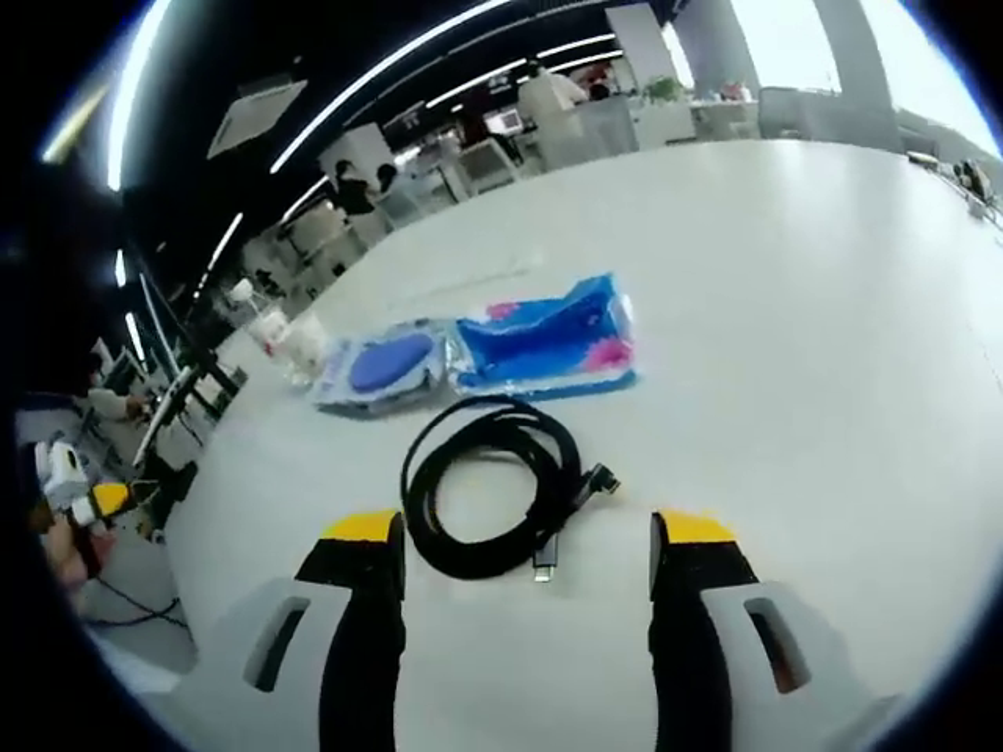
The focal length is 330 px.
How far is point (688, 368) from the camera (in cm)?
18.8
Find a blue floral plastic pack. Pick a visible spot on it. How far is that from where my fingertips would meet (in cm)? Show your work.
Where the fingertips would meet: pixel (547, 502), depth ≈ 12.8 cm
Blue floral plastic pack: pixel (549, 348), depth ≈ 24.4 cm
Ahead = object depth - fingertip depth = 24.4 - 12.8 = 11.6 cm
Right of the fingertips ≈ 1.1 cm
Down from the fingertips ≈ -6.9 cm
Straight-line distance = √(ahead² + right² + down²) = √(11.6² + 1.1² + (-6.9)²) = 13.5 cm
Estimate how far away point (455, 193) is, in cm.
338.0
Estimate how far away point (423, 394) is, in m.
0.26
